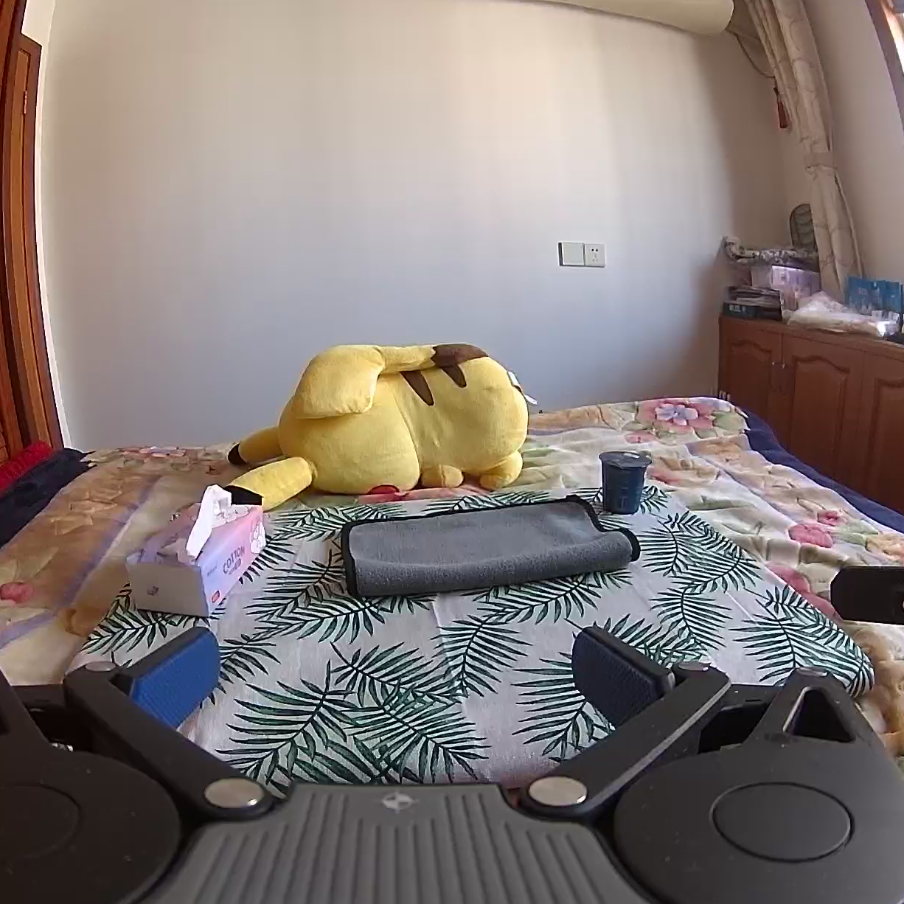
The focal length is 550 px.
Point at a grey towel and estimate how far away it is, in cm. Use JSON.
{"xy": [380, 561], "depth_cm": 51.4}
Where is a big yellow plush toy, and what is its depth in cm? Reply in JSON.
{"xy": [367, 418], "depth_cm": 77.6}
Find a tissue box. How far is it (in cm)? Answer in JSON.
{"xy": [167, 585], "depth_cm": 46.8}
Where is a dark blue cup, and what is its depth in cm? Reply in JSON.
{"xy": [625, 468], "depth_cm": 62.5}
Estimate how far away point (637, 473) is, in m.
0.627
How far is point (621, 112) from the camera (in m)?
1.456
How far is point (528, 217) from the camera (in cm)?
160.5
